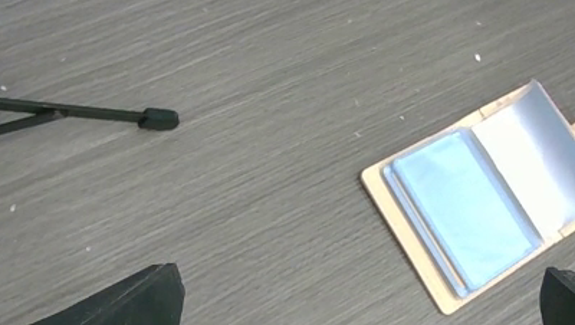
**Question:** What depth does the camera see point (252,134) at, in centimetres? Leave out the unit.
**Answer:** 39.3

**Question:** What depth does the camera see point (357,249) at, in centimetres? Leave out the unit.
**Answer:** 37.6

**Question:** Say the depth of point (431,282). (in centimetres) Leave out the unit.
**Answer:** 37.3

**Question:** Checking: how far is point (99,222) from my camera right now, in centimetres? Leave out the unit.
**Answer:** 36.1

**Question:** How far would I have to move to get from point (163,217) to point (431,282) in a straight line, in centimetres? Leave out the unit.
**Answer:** 16.5

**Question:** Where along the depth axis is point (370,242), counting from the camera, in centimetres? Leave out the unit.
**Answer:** 37.8

